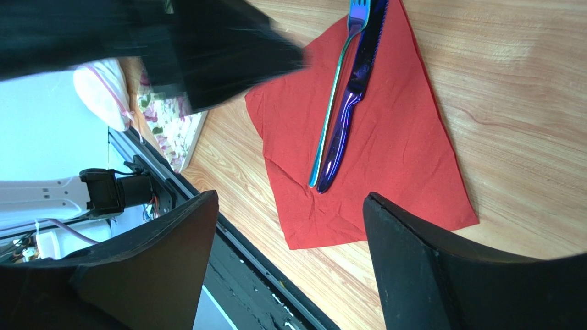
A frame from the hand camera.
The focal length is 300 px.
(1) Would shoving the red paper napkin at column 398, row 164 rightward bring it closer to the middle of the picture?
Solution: No.
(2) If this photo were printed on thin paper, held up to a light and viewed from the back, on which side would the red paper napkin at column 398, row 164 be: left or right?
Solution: Left.
